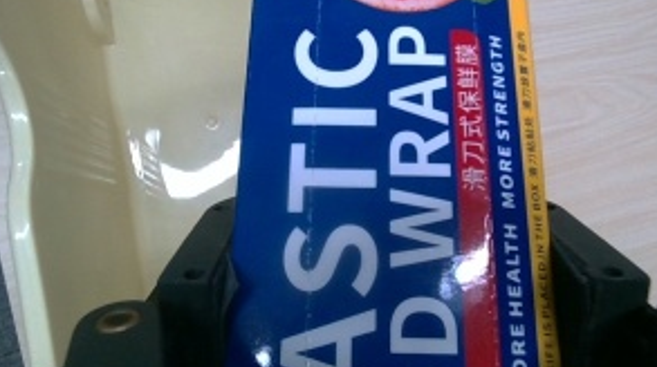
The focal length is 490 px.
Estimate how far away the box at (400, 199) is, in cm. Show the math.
Physical size: about 5.8 cm
Endpoints: (236, 199), (546, 199)
Size in the image = 546 - 236 = 310 px
Depth = focal length * physical size / size in the image = 490 * 5.8 / 310 = 9.2 cm
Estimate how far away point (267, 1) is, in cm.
10.7
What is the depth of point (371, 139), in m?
0.094
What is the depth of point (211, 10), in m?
0.382
